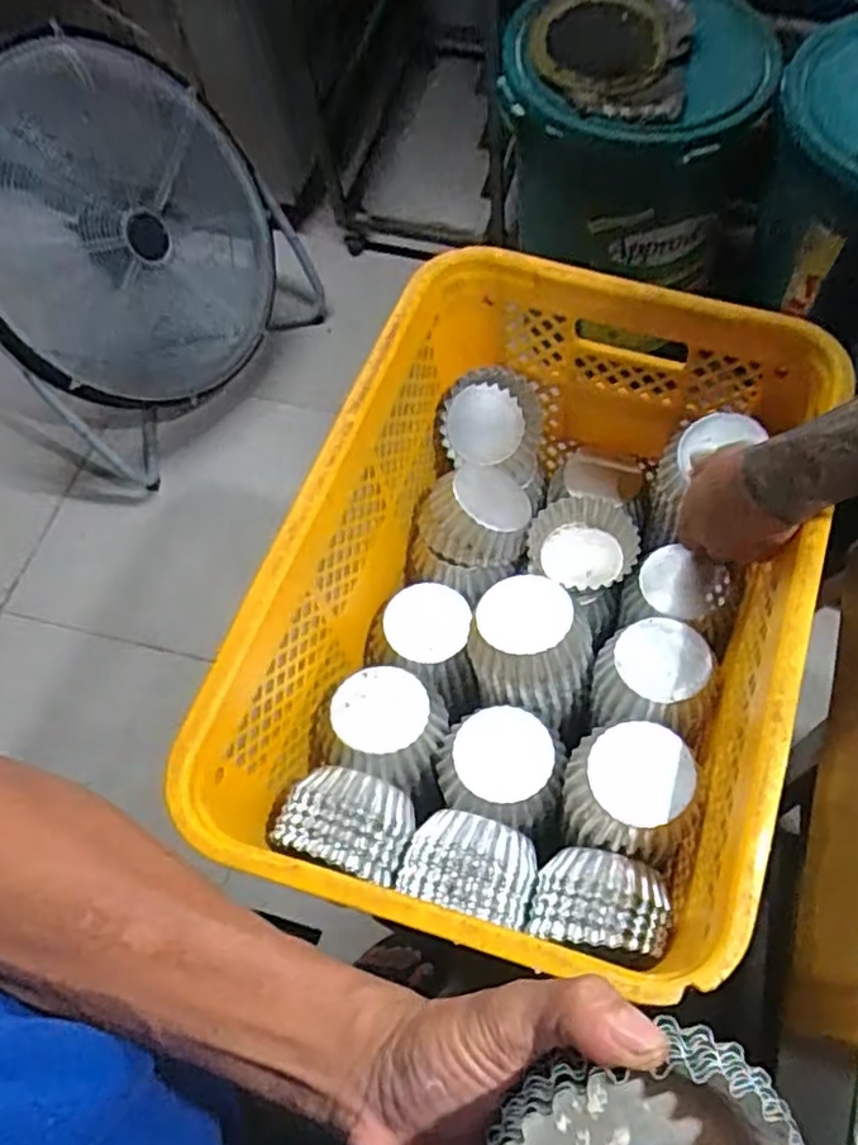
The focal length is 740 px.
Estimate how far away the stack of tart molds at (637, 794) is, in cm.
54.2
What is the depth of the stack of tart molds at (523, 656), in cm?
61.4
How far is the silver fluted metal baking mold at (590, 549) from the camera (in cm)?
69.2
